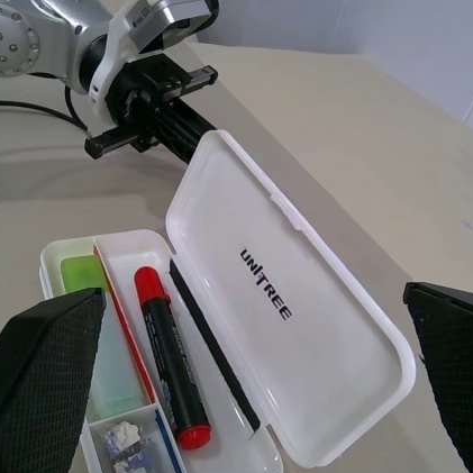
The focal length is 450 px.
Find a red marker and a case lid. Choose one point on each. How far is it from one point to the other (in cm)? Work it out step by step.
Red marker: pixel (190, 427), depth ≈ 22.3 cm
Case lid: pixel (320, 358), depth ≈ 22.1 cm
Gap in the image plane ≈ 7.4 cm
Depth gap = 22.3 − 22.1 = 0.2 cm
Distance = √(gap in the image plane² + depth gap²) = √(7.4² + 0.2²) = 7.4 cm
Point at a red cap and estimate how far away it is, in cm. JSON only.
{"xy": [148, 283], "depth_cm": 28.9}
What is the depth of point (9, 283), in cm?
28.3
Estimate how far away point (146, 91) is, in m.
0.31
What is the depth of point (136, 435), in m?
0.22
